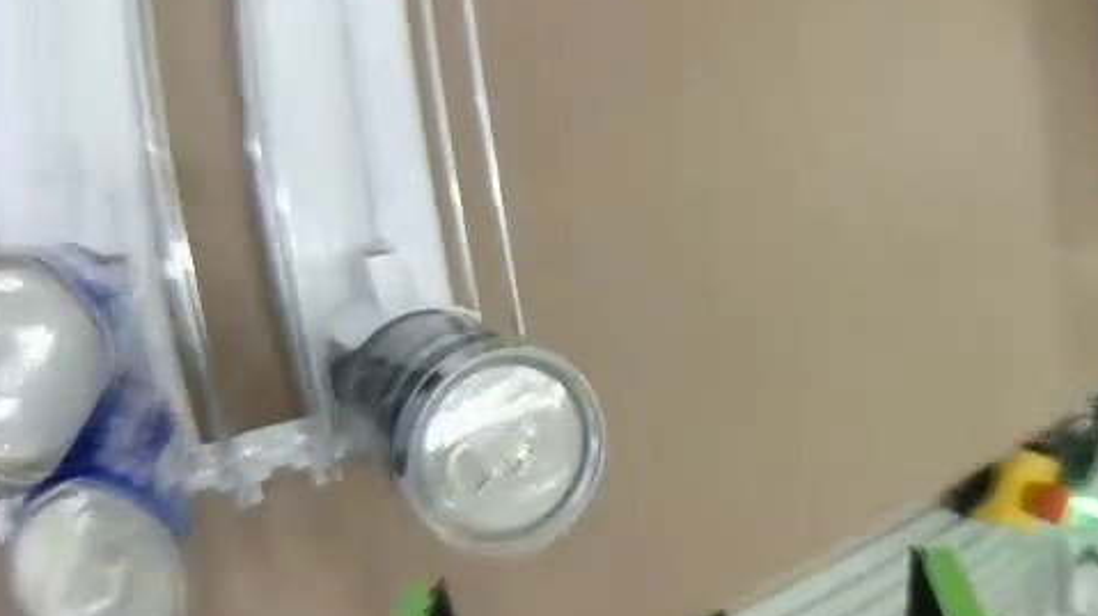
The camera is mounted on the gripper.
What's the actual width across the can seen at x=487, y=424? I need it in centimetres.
About 5.5 centimetres
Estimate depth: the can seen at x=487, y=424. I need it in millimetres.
About 206 millimetres
